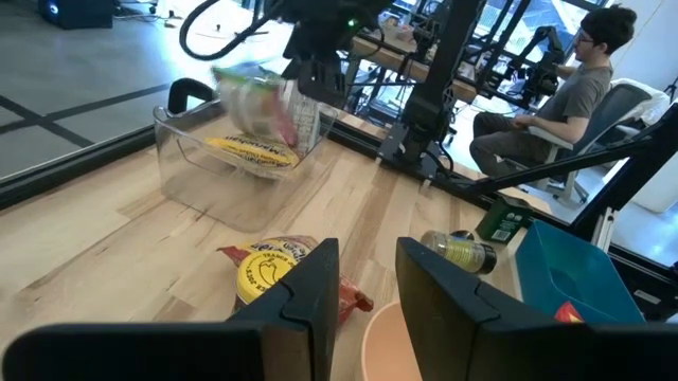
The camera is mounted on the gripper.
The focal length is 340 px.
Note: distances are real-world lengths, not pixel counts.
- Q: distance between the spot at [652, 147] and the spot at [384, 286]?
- 51.2 cm
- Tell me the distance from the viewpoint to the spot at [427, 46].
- 190.6 cm
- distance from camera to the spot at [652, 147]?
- 55.7 cm
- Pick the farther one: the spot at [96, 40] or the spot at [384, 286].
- the spot at [96, 40]
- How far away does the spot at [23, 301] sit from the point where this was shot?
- 28.0 cm
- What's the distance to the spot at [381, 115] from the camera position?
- 282.1 cm
